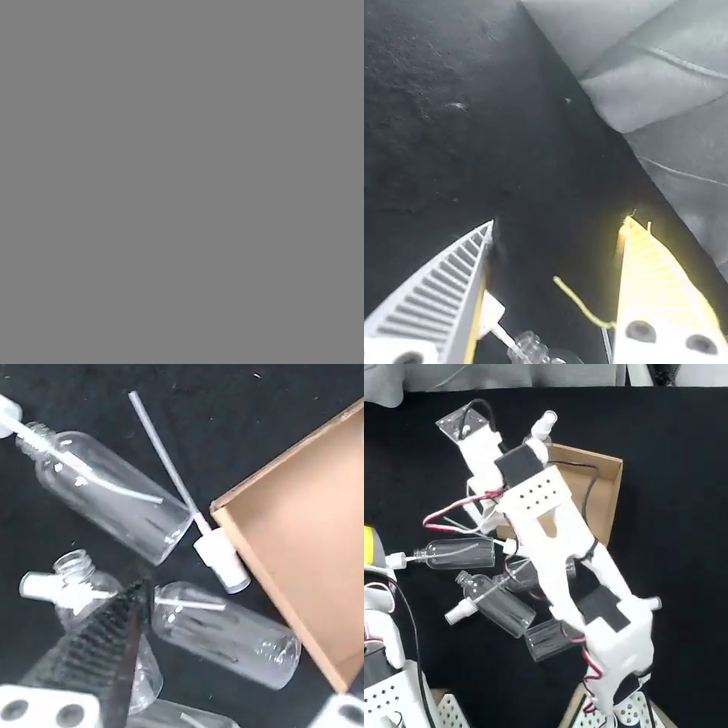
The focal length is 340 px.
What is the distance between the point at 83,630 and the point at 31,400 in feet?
0.584

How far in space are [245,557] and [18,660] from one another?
0.191 metres

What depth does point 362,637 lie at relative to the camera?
0.796 ft

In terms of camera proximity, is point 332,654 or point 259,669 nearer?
point 259,669

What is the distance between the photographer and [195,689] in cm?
25.9

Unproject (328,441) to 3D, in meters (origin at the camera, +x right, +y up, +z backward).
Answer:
(0.091, 0.066, -0.214)

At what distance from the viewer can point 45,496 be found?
231 millimetres

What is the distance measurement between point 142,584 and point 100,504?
92 mm

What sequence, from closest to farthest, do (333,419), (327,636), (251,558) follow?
(251,558)
(333,419)
(327,636)

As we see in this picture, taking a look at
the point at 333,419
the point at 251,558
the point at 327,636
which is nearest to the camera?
the point at 251,558

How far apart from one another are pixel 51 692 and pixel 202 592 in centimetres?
15.1

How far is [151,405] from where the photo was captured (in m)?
0.216

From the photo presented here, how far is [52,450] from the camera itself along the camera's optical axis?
0.194m

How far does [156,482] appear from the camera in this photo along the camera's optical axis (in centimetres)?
22.6

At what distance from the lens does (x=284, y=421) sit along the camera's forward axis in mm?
214

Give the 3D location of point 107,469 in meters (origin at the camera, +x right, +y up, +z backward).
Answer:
(-0.042, 0.043, -0.195)

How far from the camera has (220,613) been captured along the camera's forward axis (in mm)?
216

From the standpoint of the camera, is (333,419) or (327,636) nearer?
(333,419)

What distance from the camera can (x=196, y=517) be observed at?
0.715ft

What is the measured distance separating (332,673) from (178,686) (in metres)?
0.115

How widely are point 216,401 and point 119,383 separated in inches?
2.41

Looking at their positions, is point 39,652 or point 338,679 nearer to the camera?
point 338,679

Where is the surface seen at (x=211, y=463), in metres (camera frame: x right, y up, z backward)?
(0.019, 0.054, -0.222)
